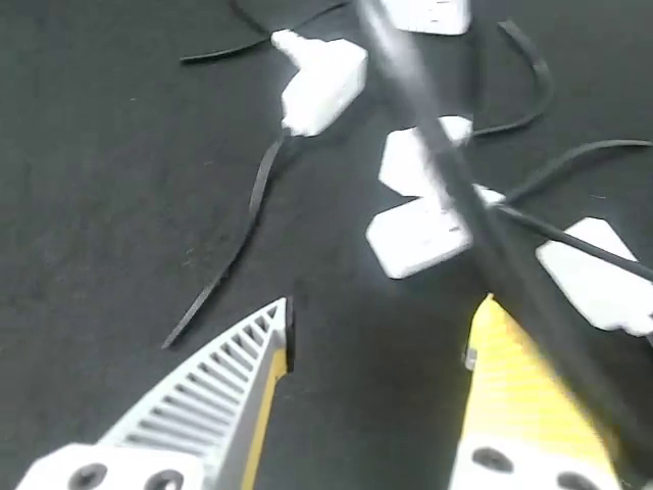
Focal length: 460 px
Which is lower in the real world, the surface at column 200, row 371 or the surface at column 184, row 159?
the surface at column 184, row 159
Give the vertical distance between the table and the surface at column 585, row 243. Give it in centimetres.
2.4 cm
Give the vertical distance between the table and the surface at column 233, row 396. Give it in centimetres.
12.1 cm
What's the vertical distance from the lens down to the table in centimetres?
21.8 cm
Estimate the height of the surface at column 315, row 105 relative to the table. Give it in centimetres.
2.2 cm
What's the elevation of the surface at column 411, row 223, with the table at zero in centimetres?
2.4 cm
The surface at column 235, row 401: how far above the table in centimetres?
12.1 cm
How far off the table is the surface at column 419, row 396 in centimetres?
0.0 cm
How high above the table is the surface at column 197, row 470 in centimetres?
13.7 cm
